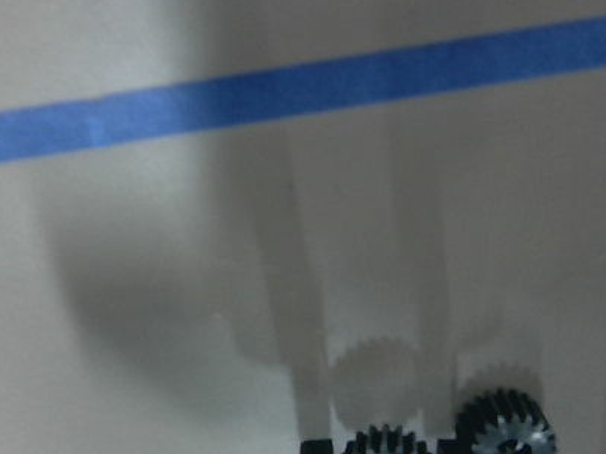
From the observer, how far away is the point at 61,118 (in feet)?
0.450

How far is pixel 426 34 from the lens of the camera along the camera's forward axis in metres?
0.133

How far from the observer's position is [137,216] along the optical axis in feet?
0.474

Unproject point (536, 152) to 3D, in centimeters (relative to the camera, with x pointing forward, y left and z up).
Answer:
(14.2, -4.9, 1.5)

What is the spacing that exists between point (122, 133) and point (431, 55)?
6.3 centimetres

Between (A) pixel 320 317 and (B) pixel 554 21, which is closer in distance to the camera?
(B) pixel 554 21

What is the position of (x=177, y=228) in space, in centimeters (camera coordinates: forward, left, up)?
(14.6, 2.6, 0.0)

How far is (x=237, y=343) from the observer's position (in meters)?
0.156

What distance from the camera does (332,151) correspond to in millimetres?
141

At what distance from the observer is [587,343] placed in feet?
0.519

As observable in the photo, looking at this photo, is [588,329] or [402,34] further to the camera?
[588,329]

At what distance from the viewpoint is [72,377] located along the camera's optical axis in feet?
0.516

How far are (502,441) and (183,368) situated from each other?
0.076m

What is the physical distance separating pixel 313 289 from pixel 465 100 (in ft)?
0.169

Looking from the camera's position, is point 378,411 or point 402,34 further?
point 378,411

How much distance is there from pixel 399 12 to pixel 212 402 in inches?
3.76

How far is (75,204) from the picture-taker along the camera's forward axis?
143 millimetres

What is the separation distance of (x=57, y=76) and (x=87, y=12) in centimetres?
1.4

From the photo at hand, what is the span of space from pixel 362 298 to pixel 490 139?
44 mm

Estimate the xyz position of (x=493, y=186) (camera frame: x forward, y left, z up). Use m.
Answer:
(0.144, -0.040, 0.008)

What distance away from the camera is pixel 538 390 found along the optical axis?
0.162 m
